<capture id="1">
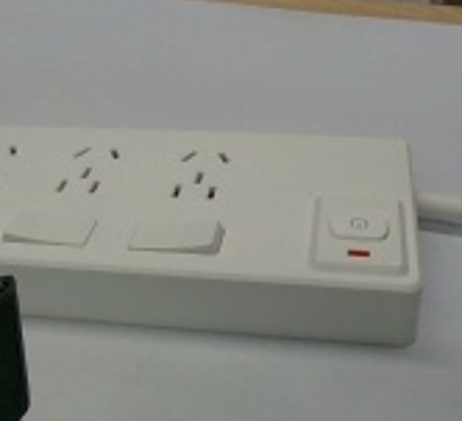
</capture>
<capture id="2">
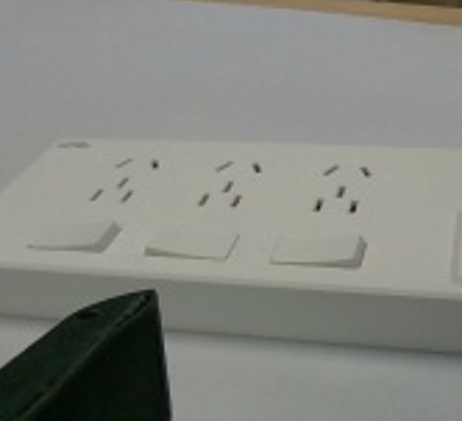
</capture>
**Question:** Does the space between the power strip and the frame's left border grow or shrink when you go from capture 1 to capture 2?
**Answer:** grow

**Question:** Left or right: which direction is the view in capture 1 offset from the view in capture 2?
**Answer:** right

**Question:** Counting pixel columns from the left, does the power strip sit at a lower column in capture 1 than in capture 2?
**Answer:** yes

